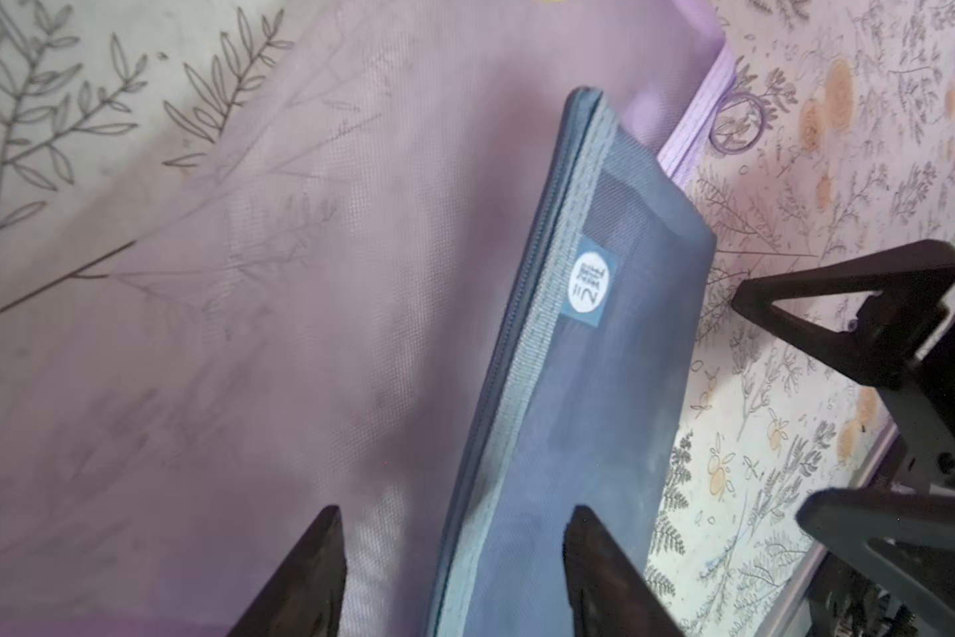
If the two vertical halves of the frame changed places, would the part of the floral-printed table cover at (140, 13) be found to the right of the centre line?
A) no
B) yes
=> B) yes
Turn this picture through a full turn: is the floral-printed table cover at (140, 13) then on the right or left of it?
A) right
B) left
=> B) left
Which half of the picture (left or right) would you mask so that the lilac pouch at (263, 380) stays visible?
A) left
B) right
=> B) right
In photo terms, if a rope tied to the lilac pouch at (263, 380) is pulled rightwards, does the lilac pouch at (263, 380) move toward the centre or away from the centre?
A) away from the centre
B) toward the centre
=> B) toward the centre
